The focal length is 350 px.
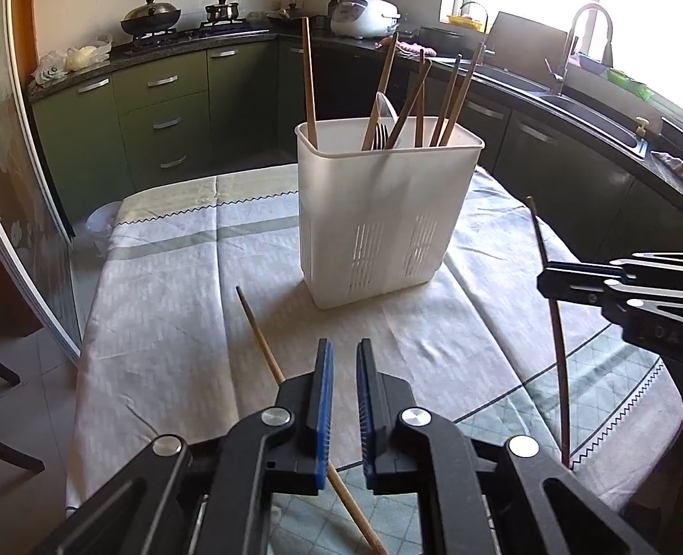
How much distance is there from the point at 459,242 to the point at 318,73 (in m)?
1.316

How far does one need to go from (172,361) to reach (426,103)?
1096 mm

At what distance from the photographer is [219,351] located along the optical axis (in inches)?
10.95

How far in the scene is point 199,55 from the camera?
126.9 centimetres

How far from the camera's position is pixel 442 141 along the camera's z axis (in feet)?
0.882

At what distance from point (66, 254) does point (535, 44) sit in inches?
86.78

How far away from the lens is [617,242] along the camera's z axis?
0.714m

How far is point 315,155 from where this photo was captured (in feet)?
0.675

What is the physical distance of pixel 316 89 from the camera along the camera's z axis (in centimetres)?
142.5

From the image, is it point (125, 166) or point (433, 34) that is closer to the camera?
point (433, 34)

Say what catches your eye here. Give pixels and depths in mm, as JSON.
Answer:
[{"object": "counter", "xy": [166, 291], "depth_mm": 317}]

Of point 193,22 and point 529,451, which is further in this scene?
point 193,22

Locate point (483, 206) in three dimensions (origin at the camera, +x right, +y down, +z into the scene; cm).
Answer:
(20.9, -10.2, 47.1)

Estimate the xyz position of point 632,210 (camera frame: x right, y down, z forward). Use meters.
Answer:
(0.750, -0.165, 0.645)

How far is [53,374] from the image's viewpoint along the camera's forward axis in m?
0.884

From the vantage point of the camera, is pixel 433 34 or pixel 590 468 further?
pixel 433 34

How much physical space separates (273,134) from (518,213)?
5.576 ft

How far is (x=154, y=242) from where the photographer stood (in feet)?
1.203
